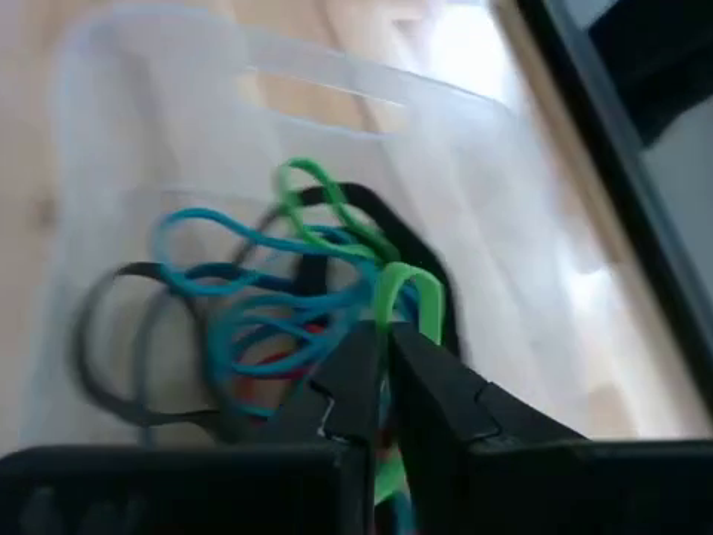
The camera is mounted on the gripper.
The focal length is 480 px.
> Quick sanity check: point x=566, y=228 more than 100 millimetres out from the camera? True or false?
true
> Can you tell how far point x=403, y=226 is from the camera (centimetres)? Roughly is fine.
It's roughly 18 centimetres from the lens.
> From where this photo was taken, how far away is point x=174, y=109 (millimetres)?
The depth is 199 millimetres.
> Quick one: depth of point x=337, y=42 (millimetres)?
243 millimetres.
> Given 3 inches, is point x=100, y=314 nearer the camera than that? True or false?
false
